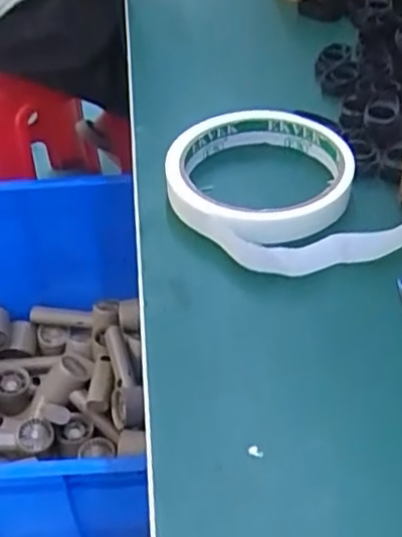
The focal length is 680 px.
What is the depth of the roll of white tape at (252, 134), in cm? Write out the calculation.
Opposite edges: (165, 174), (354, 174)
Physical size ≈ 9.4 cm
Size in the image = 354 - 165 = 189 px
Depth = focal length · physical size / size in the image = 680 · 9.4 / 189 = 33.8 cm
